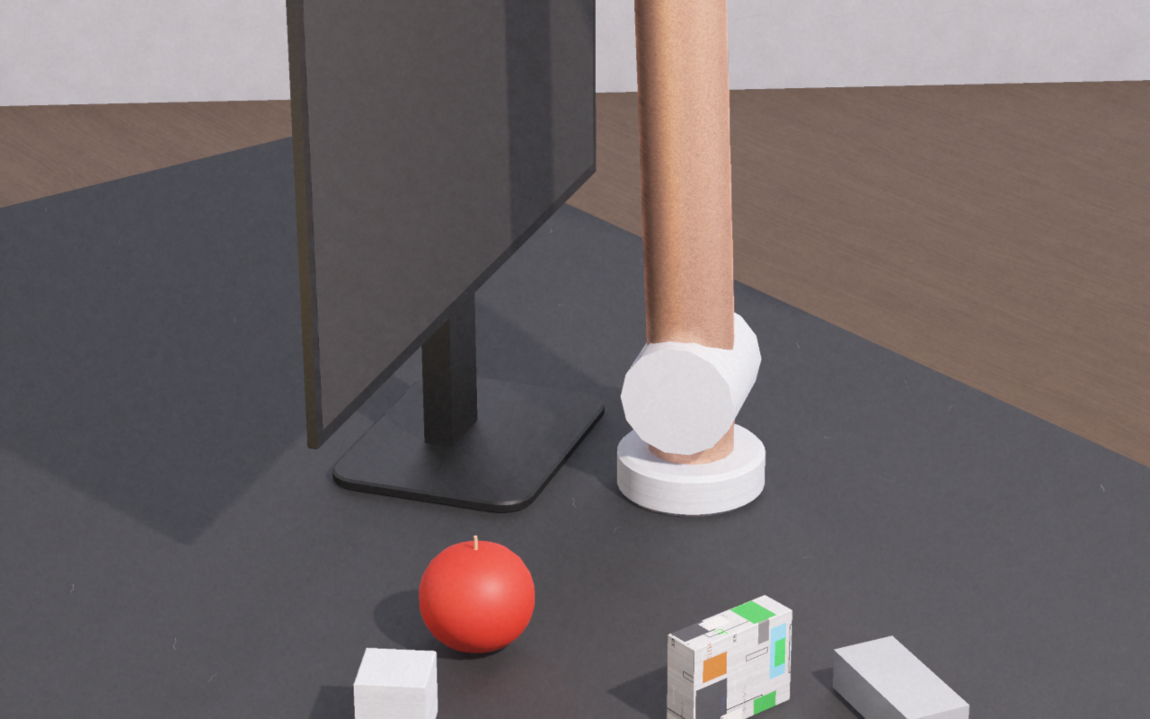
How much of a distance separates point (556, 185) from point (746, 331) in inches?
11.00

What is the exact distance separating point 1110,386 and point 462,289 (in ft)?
6.183

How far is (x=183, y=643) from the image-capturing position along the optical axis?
2008 mm

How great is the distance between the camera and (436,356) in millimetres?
2250

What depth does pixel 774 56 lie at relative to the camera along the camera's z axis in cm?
509.3

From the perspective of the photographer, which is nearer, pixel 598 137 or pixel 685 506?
pixel 685 506

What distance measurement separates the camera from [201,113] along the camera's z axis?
5.006 metres

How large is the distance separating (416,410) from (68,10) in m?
2.831

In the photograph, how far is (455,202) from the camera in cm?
218.4

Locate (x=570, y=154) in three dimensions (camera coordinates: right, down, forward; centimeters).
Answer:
(-0.4, -17.8, 243.4)

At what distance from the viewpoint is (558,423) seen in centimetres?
231.8

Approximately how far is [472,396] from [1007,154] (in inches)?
104.02

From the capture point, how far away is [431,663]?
1885mm

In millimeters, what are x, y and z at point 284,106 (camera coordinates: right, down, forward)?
(-522, -455, 5040)

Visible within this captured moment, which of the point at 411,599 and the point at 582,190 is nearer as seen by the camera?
the point at 411,599

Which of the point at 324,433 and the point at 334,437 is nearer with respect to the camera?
the point at 324,433

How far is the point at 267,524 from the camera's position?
7.141 feet
